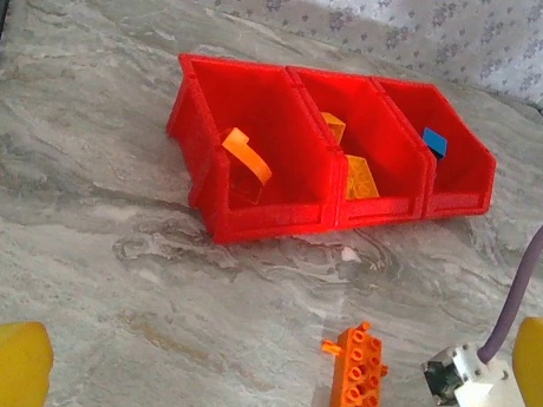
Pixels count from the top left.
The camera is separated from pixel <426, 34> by 80 cm.
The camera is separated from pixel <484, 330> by 48 cm.
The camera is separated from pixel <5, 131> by 40 cm.
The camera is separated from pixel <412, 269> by 49 cm.
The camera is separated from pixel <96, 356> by 32 cm.
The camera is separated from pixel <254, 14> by 72 cm.
